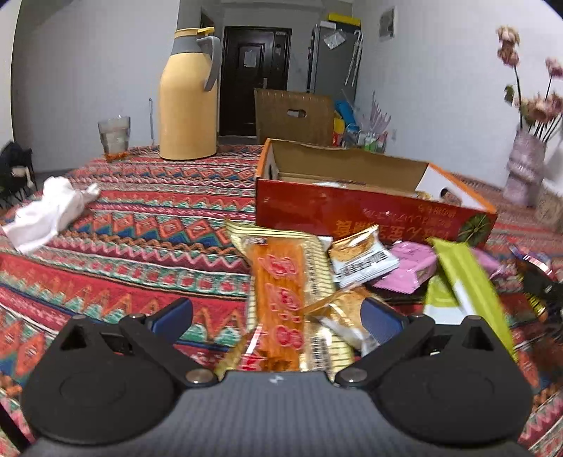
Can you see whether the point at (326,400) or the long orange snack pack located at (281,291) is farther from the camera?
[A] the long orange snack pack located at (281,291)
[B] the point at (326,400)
A
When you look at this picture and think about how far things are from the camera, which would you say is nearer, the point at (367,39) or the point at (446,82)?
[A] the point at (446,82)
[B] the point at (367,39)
A
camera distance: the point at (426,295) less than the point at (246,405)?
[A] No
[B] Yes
A
